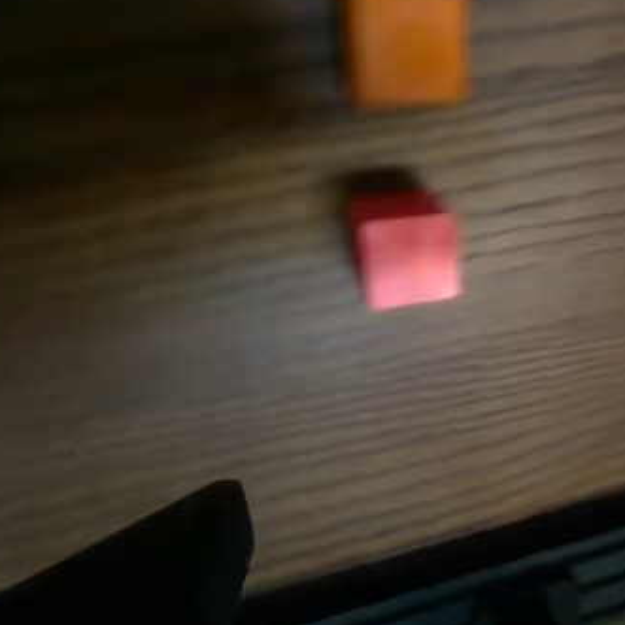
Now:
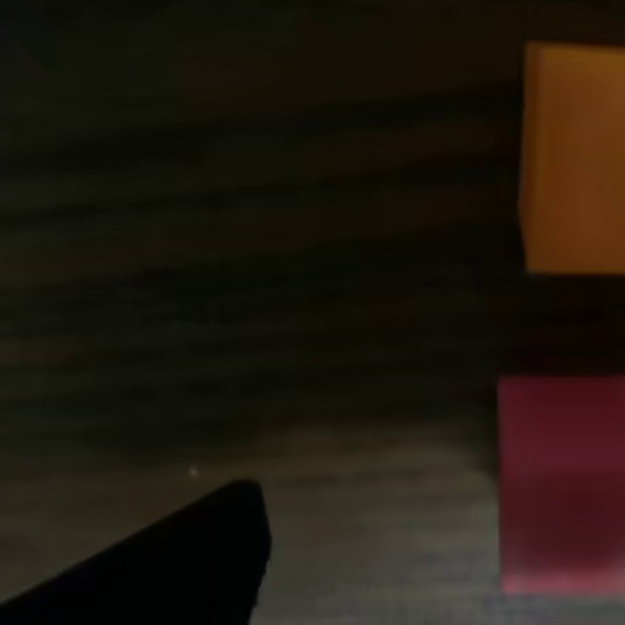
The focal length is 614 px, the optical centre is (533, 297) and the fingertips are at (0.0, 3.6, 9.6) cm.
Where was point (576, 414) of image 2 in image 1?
[399, 202]
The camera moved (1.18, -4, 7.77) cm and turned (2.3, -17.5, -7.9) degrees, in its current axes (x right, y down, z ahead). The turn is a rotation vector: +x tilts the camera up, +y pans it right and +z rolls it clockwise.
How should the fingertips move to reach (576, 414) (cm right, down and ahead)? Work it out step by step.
In image 1: (399, 202)
Lens distortion: small
Corrected for the turn = (399, 202) rotated by (-2.3, 17.5, 7.9) degrees = (601, 224)
Parallax in y = 224 − 414 = -190 px
Pixels from centre = 224 − 297 = -73 px
Depth = (focal length × move down − pixels from centre × move ahead) / parallax = (614 × (-4) − (-73) × 7.77) / (-190) = (-2456 − (-567.21)) / (-190) = -1888.79 / (-190) = 9.9 cm
Right of the camera = (x − centre x) × depth / focal length = (576 − 533) × 9.9 / 614 = 0.7 cm
Down from the camera = (y − centre y) × depth / focal length = (414 − 297) × 9.9 / 614 = 1.9 cm
From the fingertips = (right, down, depth) − fingertips = (0.7, 1.9, 9.9) − (0.0, 3.6, 9.6) = (0.7, -1.7, 0.3) cm
If I closed now, would that point be between the fingertips? maybe
